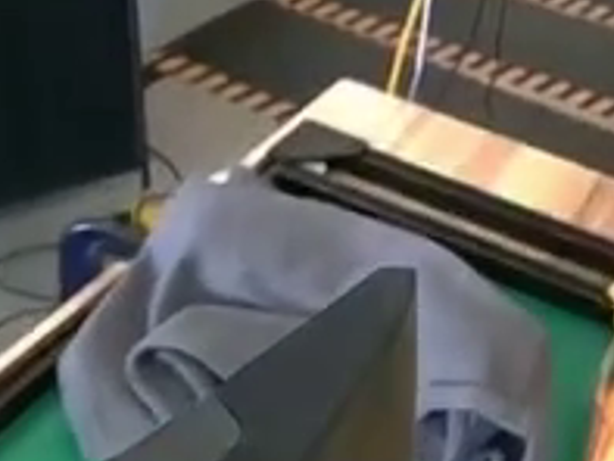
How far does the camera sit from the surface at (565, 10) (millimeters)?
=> That's 3009 millimeters.
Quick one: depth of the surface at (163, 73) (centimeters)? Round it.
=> Around 263 centimeters.
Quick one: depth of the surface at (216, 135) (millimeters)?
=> 2412 millimeters or so.
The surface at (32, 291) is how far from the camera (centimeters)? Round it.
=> 192 centimeters.
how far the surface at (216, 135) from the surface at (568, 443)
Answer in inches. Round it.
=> I'd say 73 inches.
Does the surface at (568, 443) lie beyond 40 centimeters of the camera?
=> Yes.
